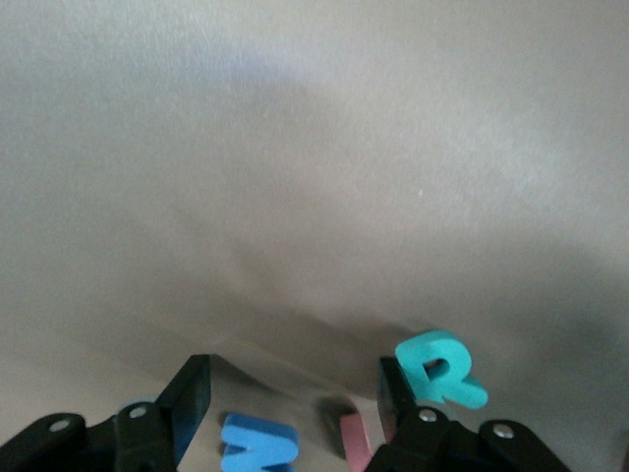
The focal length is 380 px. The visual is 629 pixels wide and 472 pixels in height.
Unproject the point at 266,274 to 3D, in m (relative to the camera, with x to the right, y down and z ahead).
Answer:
(-0.019, 0.013, 0.143)

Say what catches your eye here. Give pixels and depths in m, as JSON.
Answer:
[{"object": "blue letter", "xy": [257, 445], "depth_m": 0.152}]

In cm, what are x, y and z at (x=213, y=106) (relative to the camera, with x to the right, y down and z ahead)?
(-3.5, -4.6, 13.0)

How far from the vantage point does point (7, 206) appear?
0.457 feet

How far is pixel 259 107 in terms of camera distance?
0.129m

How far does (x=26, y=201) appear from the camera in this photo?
13.9 cm

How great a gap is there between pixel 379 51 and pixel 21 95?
123mm

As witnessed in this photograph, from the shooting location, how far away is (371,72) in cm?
12.6

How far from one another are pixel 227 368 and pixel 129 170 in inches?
3.30

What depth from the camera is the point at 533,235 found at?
13.7cm

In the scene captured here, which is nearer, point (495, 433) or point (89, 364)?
point (495, 433)

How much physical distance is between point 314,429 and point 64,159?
0.464 ft

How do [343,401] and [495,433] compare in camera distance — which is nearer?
[495,433]

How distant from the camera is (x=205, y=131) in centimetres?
13.2

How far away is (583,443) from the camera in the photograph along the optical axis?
15.6 cm

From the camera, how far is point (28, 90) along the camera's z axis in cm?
13.0

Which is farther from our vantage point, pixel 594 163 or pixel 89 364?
pixel 89 364

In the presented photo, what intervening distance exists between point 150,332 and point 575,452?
0.180 m
